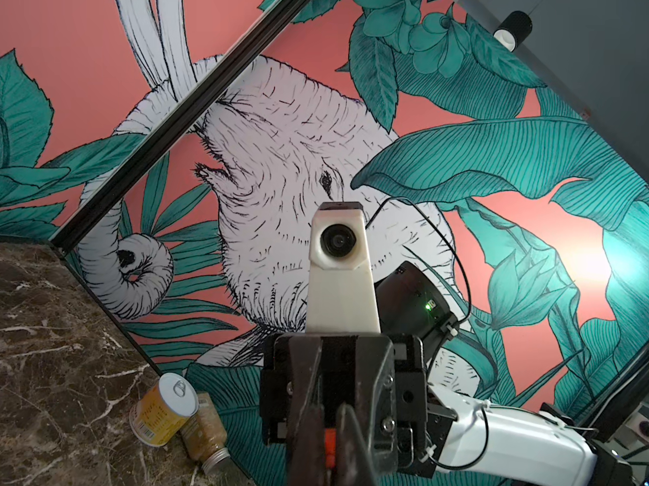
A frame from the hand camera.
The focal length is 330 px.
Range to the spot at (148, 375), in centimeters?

60.1 cm.

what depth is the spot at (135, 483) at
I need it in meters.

0.436 m.

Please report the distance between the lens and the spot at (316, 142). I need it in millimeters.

715 mm.

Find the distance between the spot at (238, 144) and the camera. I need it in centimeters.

72.7 cm.

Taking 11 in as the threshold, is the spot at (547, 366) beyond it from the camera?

Yes.

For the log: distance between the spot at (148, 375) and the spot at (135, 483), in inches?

7.6 in.

